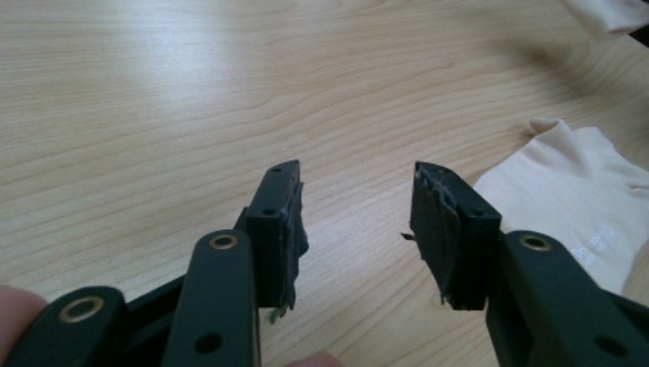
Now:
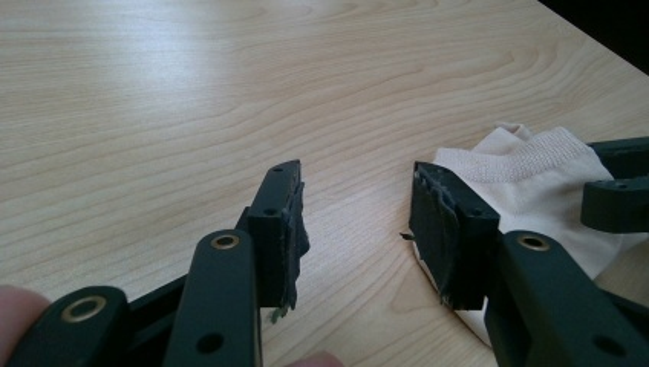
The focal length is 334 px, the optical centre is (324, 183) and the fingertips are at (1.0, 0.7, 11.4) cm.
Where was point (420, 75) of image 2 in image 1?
[452, 70]
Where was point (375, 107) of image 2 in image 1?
[408, 102]
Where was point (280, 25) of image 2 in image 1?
[311, 18]
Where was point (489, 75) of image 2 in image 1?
[521, 71]
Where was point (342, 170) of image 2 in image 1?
[377, 164]
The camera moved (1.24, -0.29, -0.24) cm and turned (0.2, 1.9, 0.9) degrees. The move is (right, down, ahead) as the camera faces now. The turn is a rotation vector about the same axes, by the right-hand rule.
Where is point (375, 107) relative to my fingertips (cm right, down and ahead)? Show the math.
Same point in image 1: (408, 102)
Lens distortion: small
Corrected for the turn = (408, 102) rotated by (-0.2, -1.9, -0.9) degrees = (395, 103)
Parallax in x = 395 - 375 = 20 px
Pixels from centre = 395 - 324 = 71 px
Depth = (focal length · move right - pixels from centre · move ahead) / parallax = (334 · 1.24 - 71 · (-0.24)) / 20 = (414.16 - (-17.04)) / 20 = 431.2 / 20 = 21.6 cm
Right of the camera = (x - centre x) · depth / focal length = (375 - 324) · 21.6 / 334 = 3.3 cm
Down from the camera = (y - centre y) · depth / focal length = (107 - 183) · 21.6 / 334 = -4.9 cm
From the fingertips = (right, down, depth) - fingertips = (3.3, -4.9, 21.6) - (1.0, 0.7, 11.4) = (2.3, -5.6, 10.2) cm
Would the fingertips close on that exact spot? no
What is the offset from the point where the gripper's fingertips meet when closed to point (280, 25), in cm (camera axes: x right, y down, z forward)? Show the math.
Same point in image 1: (311, 18)
Lens distortion: small
Corrected for the turn = (311, 18) rotated by (-0.2, -1.9, -0.9) degrees = (297, 19)
Parallax in x = 297 - 280 = 17 px
Pixels from centre = 297 - 324 = -27 px
Depth = (focal length · move right - pixels from centre · move ahead) / parallax = (334 · 1.24 - (-27) · (-0.24)) / 17 = (414.16 - 6.48) / 17 = 407.68 / 17 = 24.0 cm
Right of the camera ≈ -3.2 cm
Down from the camera ≈ -11.5 cm
From the fingertips = (right, down, depth) - fingertips = (-3.2, -11.5, 24.0) - (1.0, 0.7, 11.4) = (-4.2, -12.2, 12.6) cm
Would the fingertips close on that exact spot? no
